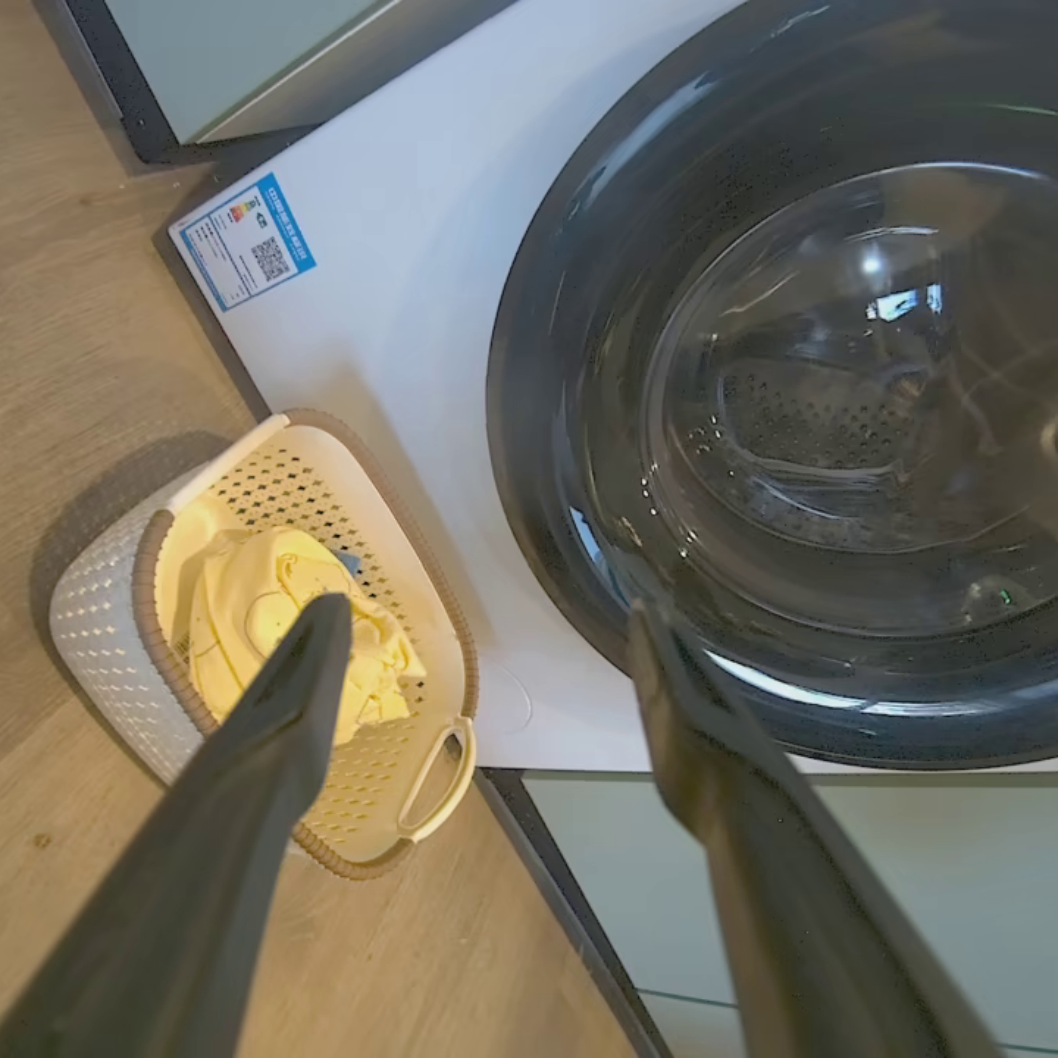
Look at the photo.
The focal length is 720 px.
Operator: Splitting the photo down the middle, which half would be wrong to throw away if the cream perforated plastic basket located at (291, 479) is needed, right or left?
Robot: left
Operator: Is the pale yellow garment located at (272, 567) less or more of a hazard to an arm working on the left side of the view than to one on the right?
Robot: more
